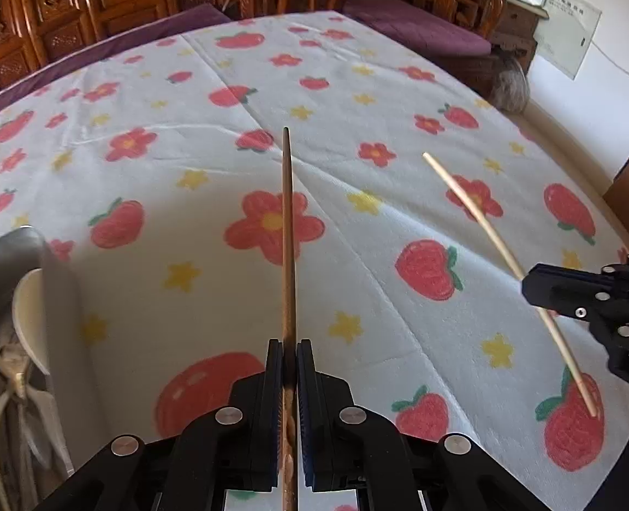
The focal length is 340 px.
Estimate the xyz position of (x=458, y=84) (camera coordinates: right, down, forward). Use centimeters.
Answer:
(21.5, -25.1, 41.6)

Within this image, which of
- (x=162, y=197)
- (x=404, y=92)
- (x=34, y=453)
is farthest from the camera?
(x=404, y=92)

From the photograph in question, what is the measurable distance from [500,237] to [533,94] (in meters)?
1.688

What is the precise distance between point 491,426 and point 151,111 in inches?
16.86

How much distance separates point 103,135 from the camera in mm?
296

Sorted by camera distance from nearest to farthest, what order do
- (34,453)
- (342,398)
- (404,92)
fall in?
1. (342,398)
2. (34,453)
3. (404,92)

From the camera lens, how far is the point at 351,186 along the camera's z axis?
0.269 metres

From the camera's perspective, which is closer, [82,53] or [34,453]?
[34,453]

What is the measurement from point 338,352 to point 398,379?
40mm

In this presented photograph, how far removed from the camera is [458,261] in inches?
9.36

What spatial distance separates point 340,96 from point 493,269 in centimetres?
24.9

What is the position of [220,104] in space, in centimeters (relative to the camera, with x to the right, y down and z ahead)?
(-10.0, -16.7, 33.1)

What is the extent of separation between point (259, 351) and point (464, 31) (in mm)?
1227

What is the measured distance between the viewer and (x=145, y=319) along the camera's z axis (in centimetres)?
19.3

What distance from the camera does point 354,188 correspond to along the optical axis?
269 mm

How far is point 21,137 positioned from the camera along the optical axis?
0.995 ft

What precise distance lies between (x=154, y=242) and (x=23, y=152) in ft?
0.901

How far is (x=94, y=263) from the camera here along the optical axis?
0.212m

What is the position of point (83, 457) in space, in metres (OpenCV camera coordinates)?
(-0.105, 0.094, 0.107)

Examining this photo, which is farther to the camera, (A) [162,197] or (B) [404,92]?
(B) [404,92]

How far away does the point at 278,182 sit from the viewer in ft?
0.875

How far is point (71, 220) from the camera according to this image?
0.761ft

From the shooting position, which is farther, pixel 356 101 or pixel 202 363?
pixel 356 101
